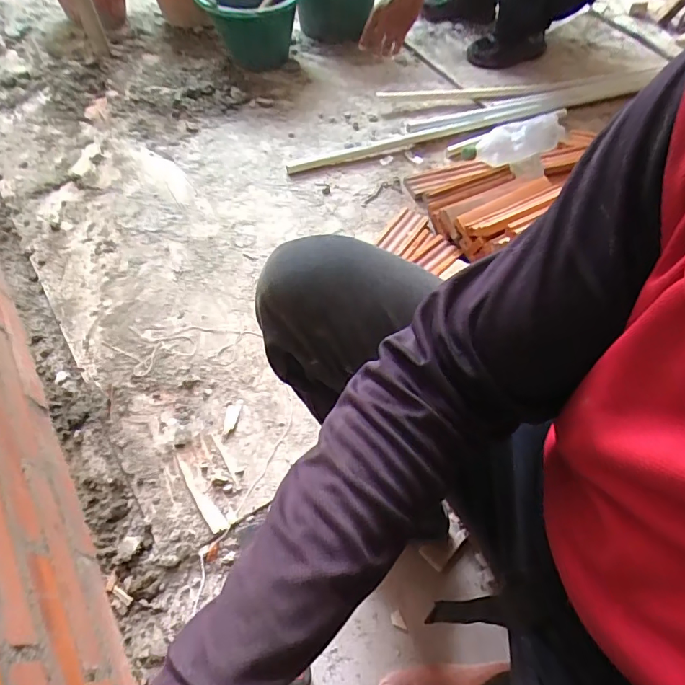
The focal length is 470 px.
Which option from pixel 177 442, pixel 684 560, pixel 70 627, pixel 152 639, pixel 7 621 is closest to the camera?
pixel 684 560

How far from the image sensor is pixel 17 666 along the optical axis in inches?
13.89

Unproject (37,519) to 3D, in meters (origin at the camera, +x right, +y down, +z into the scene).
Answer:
(-0.330, 0.191, 0.508)

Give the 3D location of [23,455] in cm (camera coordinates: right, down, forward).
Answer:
(-37.7, 13.3, 55.6)

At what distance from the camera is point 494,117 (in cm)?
112.5

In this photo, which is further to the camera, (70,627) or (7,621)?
(70,627)

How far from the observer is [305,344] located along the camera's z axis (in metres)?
0.388

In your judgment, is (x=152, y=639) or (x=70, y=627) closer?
(x=70, y=627)

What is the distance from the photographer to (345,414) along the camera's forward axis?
29.1cm

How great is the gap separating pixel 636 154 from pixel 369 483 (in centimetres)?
20.3

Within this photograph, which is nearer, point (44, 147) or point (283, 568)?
point (283, 568)

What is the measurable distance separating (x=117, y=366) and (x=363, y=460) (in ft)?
2.030

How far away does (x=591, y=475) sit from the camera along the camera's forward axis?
0.797 ft

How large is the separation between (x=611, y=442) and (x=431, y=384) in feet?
0.321

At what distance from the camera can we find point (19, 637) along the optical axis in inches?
14.54

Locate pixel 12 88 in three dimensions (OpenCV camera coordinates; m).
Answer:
(-0.783, -0.604, 1.118)

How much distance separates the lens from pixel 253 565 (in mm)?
232

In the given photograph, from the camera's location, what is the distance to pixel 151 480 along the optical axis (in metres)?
0.668

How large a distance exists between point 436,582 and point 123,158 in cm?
97.6

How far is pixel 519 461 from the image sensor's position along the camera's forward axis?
364 millimetres

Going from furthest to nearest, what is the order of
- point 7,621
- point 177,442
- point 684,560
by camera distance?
1. point 177,442
2. point 7,621
3. point 684,560

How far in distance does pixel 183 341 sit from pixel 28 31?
1.088 m

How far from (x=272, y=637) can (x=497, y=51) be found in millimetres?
1486
